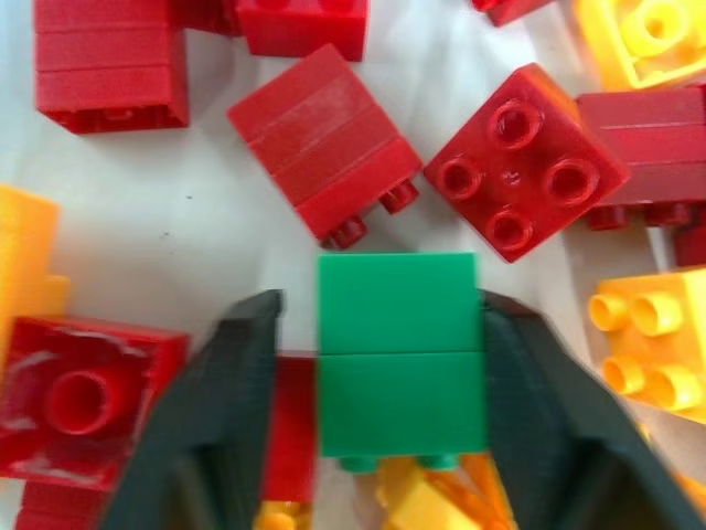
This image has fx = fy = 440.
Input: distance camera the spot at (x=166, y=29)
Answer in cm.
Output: ~10.0 centimetres.
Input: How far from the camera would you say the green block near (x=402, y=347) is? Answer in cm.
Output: ~9.1 centimetres.
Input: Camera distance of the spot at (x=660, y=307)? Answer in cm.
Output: ~9.5 centimetres.
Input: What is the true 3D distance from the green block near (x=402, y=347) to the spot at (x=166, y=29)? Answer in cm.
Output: ~9.0 centimetres.
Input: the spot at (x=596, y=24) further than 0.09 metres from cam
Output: Yep.
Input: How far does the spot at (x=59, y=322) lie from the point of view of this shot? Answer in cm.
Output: ~9.0 centimetres.
